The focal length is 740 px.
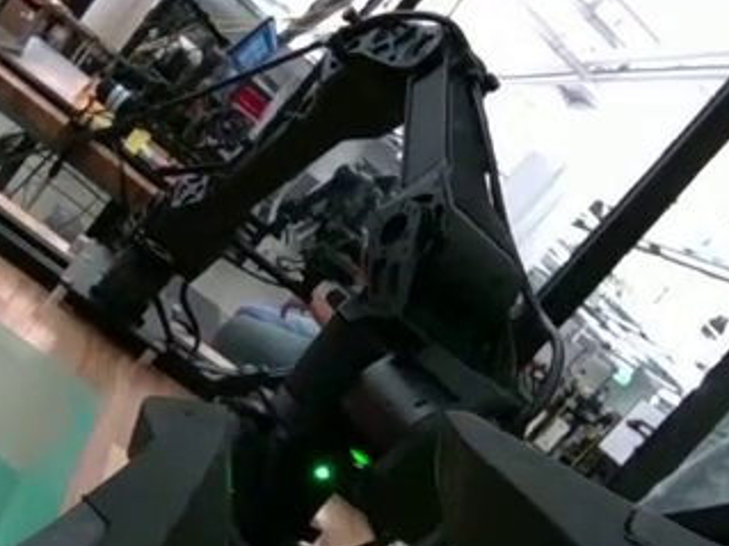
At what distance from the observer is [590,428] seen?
15.274 feet

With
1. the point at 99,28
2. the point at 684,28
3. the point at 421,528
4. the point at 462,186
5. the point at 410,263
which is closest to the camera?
the point at 421,528

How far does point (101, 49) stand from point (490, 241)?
289.6cm

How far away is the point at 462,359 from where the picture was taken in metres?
0.357

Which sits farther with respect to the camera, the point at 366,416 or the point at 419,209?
the point at 419,209

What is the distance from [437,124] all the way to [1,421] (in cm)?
31.3

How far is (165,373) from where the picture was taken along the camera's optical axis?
2.428 ft

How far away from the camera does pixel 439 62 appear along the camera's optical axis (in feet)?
1.605

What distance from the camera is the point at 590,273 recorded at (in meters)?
0.807

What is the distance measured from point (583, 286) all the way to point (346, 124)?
0.351 m

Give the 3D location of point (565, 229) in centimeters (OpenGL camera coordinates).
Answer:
(122.2, 25.9, -475.7)

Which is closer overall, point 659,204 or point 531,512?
point 531,512

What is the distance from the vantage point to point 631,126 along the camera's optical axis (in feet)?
15.744

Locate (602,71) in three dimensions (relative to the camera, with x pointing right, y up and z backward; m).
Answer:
(1.464, 1.247, -4.896)

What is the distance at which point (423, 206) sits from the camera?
37.3 centimetres

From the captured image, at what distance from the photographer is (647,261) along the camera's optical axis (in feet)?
16.094

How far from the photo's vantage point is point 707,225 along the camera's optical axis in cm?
484.7

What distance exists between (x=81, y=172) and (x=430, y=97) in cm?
148.0

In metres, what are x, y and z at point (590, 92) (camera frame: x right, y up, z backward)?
(1.441, 1.157, -5.051)

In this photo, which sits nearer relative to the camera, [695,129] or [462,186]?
[462,186]

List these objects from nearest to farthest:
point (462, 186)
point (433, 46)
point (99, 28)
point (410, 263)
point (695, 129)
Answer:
1. point (410, 263)
2. point (462, 186)
3. point (433, 46)
4. point (695, 129)
5. point (99, 28)

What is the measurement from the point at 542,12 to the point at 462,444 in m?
5.281

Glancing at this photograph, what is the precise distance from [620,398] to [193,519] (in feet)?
16.542
